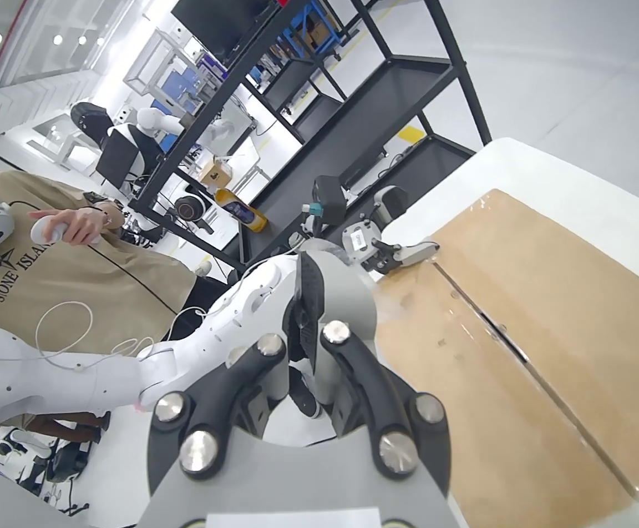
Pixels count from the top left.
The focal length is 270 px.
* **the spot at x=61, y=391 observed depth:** 36.2 cm
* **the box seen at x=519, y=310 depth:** 26.6 cm
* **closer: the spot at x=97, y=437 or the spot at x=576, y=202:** the spot at x=576, y=202
